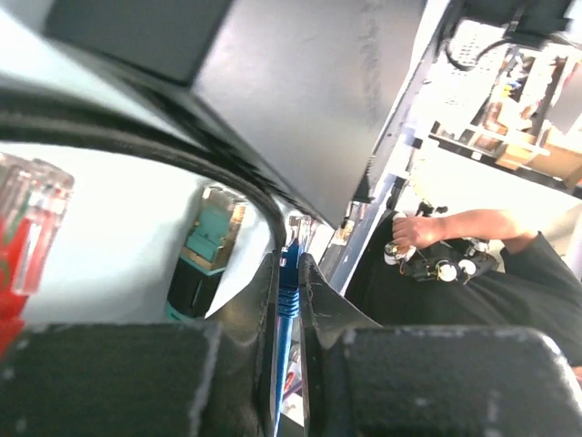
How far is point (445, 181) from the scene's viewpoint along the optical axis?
13.782ft

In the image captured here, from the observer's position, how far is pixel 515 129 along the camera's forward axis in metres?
3.80

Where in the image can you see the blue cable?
(287, 306)

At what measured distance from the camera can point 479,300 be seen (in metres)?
0.90

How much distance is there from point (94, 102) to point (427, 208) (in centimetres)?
120.3

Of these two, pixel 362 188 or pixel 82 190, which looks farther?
pixel 362 188

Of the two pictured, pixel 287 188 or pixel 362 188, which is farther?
pixel 362 188

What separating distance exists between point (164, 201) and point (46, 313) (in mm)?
35

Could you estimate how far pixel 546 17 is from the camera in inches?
16.84

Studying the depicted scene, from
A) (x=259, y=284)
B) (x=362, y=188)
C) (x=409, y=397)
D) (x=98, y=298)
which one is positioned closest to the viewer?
(x=409, y=397)

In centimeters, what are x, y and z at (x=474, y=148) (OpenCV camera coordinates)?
(208.1, -83.8, 407.9)

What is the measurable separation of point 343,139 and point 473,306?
0.90 metres

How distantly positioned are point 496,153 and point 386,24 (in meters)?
4.47

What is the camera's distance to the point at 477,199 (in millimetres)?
4090

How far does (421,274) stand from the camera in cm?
94.8

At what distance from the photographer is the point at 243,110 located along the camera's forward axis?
6.4cm

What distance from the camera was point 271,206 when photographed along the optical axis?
149mm

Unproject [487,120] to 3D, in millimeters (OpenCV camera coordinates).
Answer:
(2149, -1118, 3909)
